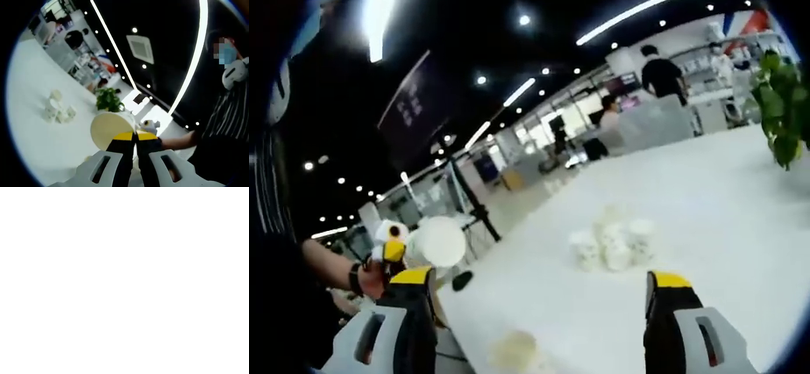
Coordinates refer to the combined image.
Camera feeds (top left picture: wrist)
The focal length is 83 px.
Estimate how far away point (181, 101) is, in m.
3.382
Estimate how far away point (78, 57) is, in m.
3.446
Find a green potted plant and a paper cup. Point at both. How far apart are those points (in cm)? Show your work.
Green potted plant: at (109, 99), depth ≈ 74.3 cm
Paper cup: at (110, 128), depth ≈ 10.7 cm
Gap across the image ≈ 19.3 cm
Depth gap = 74.3 − 10.7 = 63.6 cm
Distance = √(gap across the image² + depth gap²) = √(19.3² + 63.6²) = 66.5 cm
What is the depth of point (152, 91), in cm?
469.3
